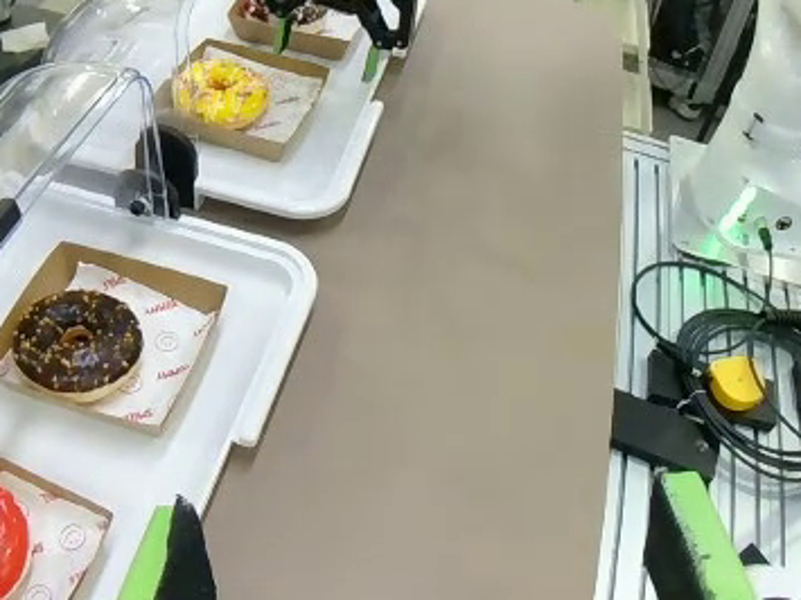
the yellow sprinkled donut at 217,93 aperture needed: 8.9 centimetres
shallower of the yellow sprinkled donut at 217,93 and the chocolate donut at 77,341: the chocolate donut
